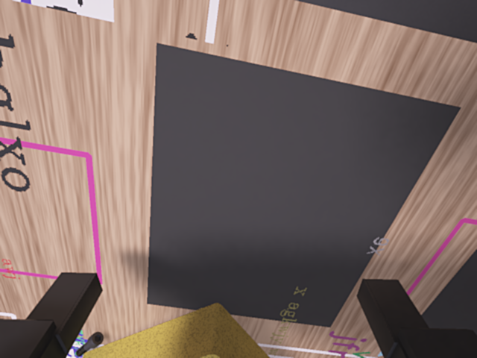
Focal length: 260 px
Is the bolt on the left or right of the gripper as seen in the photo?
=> Left
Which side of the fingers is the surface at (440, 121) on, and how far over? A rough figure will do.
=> 3 in right
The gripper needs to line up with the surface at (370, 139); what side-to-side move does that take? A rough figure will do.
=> 2 in right
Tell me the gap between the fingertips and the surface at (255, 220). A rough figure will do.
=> Roughly 1 in
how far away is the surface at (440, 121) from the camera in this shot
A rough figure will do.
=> Roughly 4 in
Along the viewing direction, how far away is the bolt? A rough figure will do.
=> Roughly 6 in
